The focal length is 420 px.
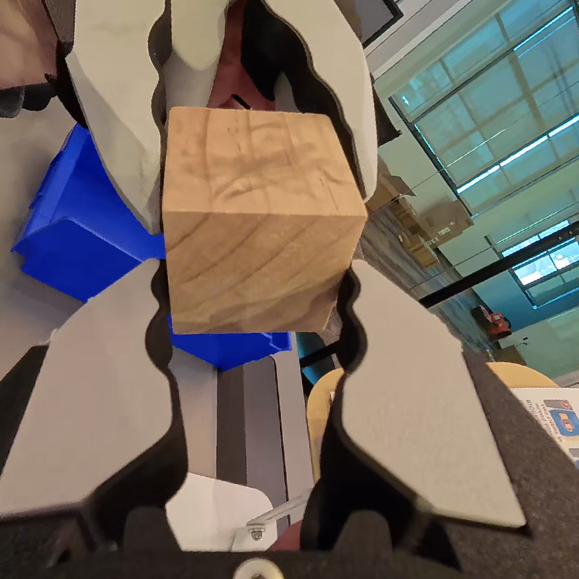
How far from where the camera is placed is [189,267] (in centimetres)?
11.1

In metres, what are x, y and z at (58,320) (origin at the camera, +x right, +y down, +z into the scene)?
(-0.221, 0.030, 0.380)

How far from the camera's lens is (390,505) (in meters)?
0.066

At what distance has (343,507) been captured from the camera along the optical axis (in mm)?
76

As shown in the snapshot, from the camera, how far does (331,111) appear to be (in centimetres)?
13.9

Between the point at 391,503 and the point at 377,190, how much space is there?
5167 millimetres

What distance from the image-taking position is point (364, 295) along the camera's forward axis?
0.110 metres

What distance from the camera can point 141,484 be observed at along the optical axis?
6.5cm

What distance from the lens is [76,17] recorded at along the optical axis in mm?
119

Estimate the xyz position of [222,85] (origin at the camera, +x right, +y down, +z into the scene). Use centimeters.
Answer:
(-3.7, -10.7, 21.9)

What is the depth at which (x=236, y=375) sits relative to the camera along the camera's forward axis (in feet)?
1.814

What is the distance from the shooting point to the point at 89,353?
0.276 ft

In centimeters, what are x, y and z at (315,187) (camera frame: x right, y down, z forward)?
(0.6, -2.7, 11.2)
